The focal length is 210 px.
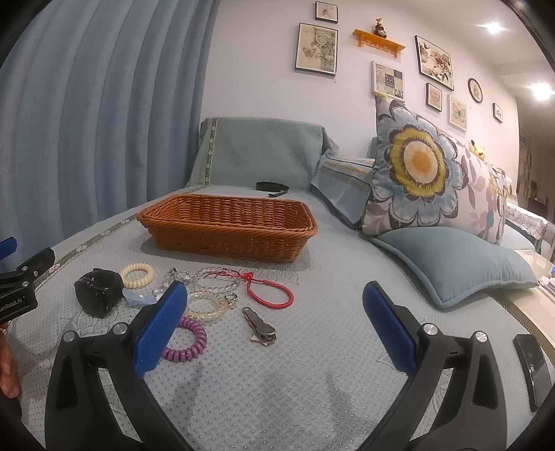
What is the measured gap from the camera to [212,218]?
45.1cm

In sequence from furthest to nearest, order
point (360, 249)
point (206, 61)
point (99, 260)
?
point (206, 61)
point (360, 249)
point (99, 260)

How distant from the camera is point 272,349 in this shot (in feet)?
0.555

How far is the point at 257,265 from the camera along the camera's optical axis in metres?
0.315

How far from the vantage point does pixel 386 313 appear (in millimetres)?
78

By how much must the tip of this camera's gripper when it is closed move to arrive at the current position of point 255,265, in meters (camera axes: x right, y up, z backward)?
(-0.032, -0.024, -0.185)

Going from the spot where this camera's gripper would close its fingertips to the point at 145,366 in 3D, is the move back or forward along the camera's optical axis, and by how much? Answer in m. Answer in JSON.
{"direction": "back", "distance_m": 0.077}

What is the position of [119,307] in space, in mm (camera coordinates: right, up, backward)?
(-178, -93, -182)

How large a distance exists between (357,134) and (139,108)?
1.368 meters

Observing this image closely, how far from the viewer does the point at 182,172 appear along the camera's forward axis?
1215mm

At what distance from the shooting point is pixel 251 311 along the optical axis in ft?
0.697

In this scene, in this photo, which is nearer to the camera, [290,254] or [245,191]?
[290,254]

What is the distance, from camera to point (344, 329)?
200 mm

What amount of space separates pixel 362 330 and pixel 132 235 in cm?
43.4

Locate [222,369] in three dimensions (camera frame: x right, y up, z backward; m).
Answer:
(-0.044, -0.118, -0.142)

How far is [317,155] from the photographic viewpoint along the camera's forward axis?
49.40 inches

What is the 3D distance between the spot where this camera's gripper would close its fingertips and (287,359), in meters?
0.087

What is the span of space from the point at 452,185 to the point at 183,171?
134.0 centimetres

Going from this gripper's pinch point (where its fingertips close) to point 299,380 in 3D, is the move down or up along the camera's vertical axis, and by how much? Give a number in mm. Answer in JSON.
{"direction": "down", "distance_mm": 89}

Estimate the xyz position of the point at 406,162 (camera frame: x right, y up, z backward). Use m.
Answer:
(0.300, 0.146, -0.414)

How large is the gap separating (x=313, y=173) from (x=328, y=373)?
3.914 feet

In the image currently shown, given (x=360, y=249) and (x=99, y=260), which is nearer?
(x=99, y=260)

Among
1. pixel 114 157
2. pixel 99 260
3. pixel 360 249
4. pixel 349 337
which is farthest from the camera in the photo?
pixel 114 157

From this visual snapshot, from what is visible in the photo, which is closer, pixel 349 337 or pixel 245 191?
pixel 349 337

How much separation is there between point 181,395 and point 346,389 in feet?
0.426

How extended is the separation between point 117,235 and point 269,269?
32.9cm

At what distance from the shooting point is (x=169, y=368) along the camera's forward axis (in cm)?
13.2
